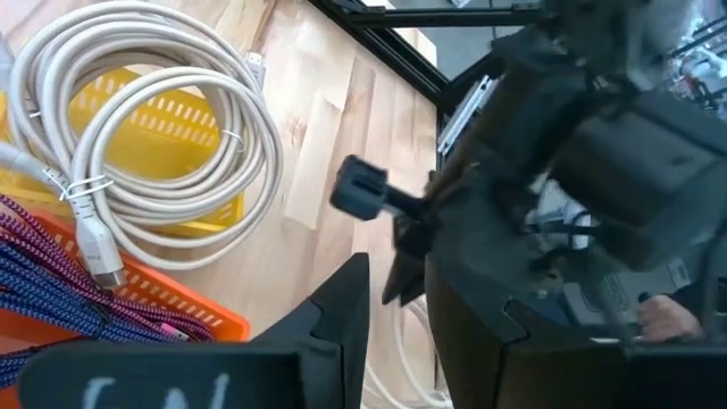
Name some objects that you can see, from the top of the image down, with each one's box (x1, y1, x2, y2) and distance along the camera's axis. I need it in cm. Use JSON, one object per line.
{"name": "white cable", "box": [8, 1, 283, 270], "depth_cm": 20.1}
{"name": "yellow plastic basket", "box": [0, 69, 243, 237], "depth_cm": 32.1}
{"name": "purple braided cable", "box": [0, 194, 214, 340], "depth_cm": 20.2}
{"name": "orange plastic basket", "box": [0, 214, 250, 409], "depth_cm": 23.7}
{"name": "blue braided cable", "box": [0, 242, 178, 389], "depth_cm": 18.8}

